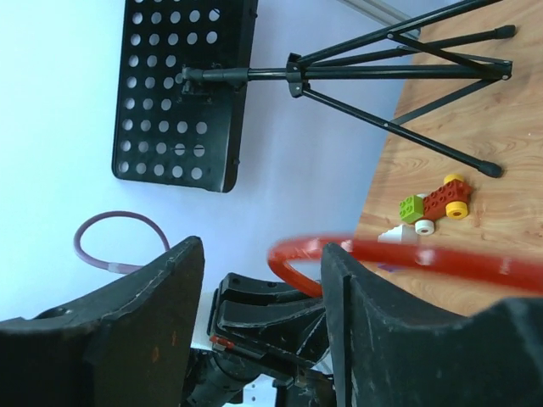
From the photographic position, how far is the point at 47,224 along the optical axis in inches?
28.35

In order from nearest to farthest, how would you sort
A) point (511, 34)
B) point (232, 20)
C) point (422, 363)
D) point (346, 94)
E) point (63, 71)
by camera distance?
1. point (422, 363)
2. point (511, 34)
3. point (232, 20)
4. point (63, 71)
5. point (346, 94)

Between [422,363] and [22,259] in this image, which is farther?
[22,259]

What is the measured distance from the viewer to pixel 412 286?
55.4 cm

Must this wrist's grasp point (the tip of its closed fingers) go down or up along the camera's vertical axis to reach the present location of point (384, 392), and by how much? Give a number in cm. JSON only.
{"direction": "down", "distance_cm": 1.7}

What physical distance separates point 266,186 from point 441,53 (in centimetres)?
44.8

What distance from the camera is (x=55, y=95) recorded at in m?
0.711

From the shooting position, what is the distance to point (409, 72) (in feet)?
1.621

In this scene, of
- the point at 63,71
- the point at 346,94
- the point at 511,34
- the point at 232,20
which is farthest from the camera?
the point at 346,94

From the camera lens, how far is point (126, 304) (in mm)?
81

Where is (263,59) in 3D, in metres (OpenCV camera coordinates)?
(-0.017, -0.313, 0.789)

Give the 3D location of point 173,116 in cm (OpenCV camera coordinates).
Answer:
(-18.8, -16.7, 69.9)

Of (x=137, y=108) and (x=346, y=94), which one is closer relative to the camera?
(x=137, y=108)

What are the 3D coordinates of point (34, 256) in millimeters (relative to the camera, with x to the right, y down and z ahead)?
(-467, 104, 718)

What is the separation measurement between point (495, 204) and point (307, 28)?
0.565 metres

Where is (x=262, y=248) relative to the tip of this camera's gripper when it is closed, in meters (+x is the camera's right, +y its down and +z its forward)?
(-0.015, 0.082, 0.663)

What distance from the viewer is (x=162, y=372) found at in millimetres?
97

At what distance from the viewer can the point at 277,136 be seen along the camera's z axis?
31.68 inches

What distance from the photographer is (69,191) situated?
72.6cm

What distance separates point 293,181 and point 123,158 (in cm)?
36.1

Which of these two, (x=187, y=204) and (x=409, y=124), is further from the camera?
(x=187, y=204)

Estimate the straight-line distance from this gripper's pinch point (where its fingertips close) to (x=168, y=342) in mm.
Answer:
58

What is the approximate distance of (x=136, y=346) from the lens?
0.080 m

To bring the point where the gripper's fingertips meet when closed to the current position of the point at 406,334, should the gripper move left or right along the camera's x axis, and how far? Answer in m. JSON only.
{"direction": "right", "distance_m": 0.022}

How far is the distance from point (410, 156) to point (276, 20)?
0.414m

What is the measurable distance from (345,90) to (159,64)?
405 millimetres

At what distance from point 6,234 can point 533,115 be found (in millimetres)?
897
